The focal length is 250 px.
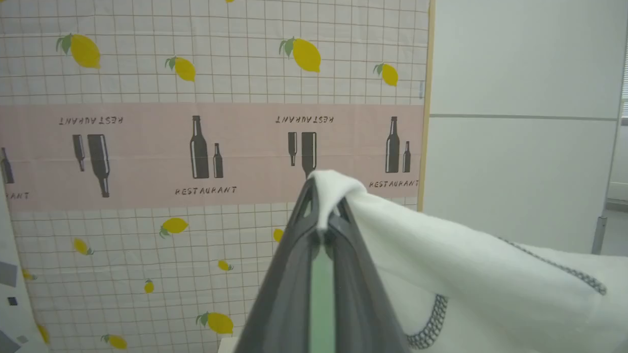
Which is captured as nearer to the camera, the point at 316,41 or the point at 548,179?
the point at 316,41

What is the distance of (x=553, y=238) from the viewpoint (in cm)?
120.5

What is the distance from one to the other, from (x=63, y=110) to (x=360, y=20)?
876 millimetres

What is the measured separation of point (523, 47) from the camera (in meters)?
0.926

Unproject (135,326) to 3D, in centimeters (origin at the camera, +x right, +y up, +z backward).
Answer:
(-58.9, -49.8, -80.3)

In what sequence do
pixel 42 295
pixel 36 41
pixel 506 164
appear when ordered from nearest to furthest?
1. pixel 36 41
2. pixel 42 295
3. pixel 506 164

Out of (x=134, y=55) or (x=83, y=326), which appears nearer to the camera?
(x=134, y=55)

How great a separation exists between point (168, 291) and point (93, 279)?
0.743 ft

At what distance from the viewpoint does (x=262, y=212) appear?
78.8 cm

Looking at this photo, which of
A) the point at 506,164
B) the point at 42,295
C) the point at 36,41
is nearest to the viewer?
the point at 36,41

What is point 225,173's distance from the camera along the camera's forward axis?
746 mm

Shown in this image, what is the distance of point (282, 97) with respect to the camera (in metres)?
0.728

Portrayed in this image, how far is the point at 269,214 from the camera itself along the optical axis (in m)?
0.793

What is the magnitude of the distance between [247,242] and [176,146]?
360 mm

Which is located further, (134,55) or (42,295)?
(42,295)

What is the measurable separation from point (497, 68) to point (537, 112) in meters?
0.282

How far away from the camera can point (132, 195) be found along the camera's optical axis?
2.352ft

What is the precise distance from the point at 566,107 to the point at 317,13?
113.9 centimetres

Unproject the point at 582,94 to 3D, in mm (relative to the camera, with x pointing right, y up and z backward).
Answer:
(1160, 354, -1020)

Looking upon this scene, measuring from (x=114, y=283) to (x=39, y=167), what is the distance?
0.405m

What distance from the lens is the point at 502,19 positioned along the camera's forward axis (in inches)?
34.65

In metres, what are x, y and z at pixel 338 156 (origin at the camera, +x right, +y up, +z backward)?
(0.074, 0.065, -0.791)

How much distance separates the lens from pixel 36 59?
1.980 ft
